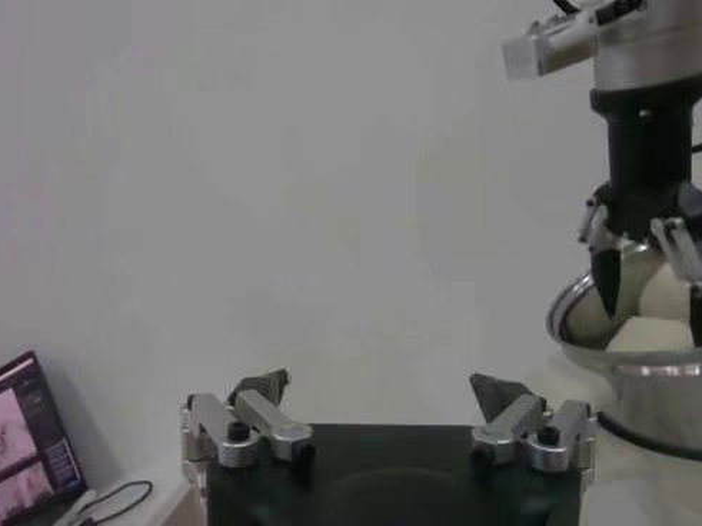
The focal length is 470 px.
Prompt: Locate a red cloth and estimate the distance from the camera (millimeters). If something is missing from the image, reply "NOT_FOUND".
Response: NOT_FOUND

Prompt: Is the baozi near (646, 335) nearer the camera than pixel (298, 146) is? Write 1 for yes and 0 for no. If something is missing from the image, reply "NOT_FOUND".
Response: 1

